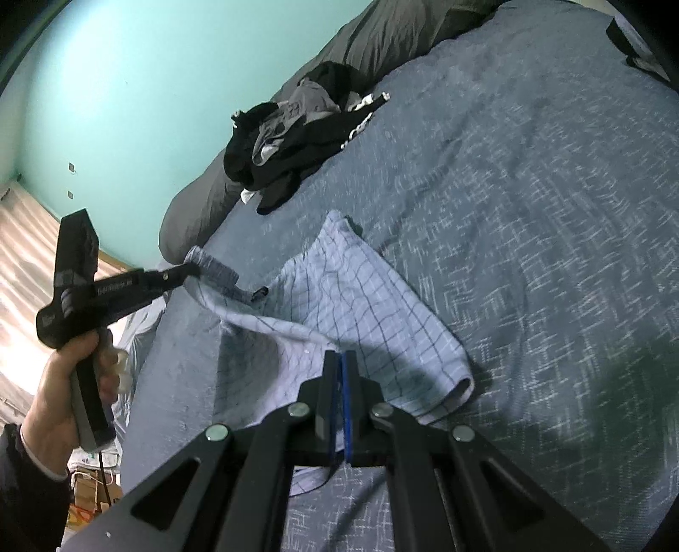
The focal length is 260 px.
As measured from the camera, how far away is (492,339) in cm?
13.0

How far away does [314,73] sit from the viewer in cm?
52.0

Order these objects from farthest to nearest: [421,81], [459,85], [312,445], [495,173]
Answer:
[421,81] > [459,85] > [495,173] > [312,445]

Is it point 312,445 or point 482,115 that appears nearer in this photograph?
point 312,445

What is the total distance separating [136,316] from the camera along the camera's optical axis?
1.222m

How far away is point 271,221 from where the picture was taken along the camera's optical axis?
0.509 meters

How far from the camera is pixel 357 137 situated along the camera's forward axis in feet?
1.440

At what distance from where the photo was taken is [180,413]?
0.386 metres

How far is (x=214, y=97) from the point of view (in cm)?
81.0

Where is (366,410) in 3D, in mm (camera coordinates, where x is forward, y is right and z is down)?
(81, 9, 40)

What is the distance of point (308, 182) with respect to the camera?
0.490 meters

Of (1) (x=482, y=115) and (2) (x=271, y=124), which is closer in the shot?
(1) (x=482, y=115)

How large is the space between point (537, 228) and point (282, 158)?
540mm

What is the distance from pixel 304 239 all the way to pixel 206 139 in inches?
42.10

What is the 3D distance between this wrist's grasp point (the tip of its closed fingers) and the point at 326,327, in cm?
9.2

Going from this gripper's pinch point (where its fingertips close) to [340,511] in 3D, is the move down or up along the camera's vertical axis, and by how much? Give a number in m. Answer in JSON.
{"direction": "down", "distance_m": 0.111}

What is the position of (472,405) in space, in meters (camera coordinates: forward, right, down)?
(0.121, 0.075, 0.063)

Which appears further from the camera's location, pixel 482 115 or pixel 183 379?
pixel 183 379

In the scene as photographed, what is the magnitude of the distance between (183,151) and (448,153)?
130.7 cm

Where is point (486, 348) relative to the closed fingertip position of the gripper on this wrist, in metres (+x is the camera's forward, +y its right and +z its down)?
(0.001, 0.084, -0.004)

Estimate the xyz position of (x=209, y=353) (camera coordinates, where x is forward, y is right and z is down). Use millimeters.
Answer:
(399, -220, 105)

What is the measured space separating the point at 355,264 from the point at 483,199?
0.124 metres

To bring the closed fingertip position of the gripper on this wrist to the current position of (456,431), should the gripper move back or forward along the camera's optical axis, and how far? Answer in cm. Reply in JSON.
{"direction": "back", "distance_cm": 6.3}

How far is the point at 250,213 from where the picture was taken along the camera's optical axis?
684 millimetres

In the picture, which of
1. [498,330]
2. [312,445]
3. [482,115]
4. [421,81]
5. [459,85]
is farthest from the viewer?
[421,81]

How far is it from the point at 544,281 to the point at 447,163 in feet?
0.526

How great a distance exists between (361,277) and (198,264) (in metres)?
0.170
